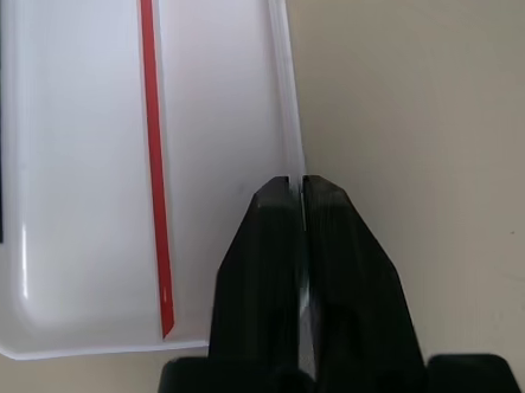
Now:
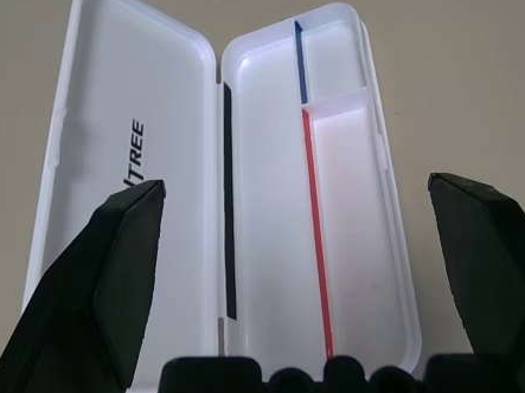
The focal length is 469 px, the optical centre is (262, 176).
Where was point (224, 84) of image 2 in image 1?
out of view
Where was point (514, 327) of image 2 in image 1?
on the gripper
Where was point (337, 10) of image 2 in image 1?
out of view
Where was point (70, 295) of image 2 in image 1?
on the gripper
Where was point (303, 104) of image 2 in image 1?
out of view
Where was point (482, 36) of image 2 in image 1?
out of view
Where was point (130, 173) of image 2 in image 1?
out of view
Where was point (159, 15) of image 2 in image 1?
out of view
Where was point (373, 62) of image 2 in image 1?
out of view
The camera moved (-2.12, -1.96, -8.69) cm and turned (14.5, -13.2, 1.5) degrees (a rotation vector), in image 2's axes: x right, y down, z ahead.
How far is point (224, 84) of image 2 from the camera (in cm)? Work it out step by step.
Same point in image 1: out of view, so can't triangulate
Depth ≈ 27.0 cm
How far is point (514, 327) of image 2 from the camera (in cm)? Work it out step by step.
Same point in image 1: it moves with the camera, so can't triangulate
Depth ≈ 7.9 cm
